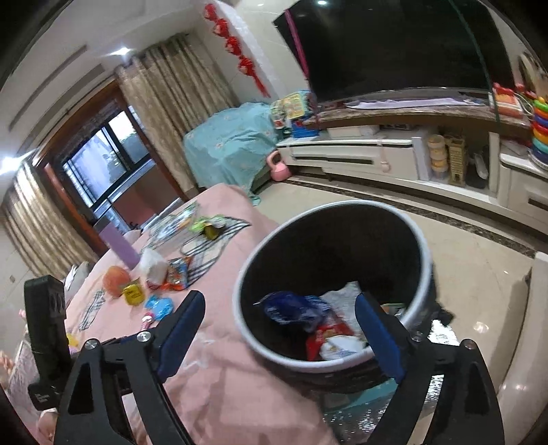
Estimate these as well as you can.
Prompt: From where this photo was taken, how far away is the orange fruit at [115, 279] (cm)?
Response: 45.1 centimeters.

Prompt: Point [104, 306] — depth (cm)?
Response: 46.1 centimeters.

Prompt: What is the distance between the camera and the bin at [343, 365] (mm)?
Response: 119 millimeters.

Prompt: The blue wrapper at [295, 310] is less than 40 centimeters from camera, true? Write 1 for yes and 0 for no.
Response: 1

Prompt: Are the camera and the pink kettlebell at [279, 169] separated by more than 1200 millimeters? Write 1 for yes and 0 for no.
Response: 1

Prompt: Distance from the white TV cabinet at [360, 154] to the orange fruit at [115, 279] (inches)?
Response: 46.2 inches.

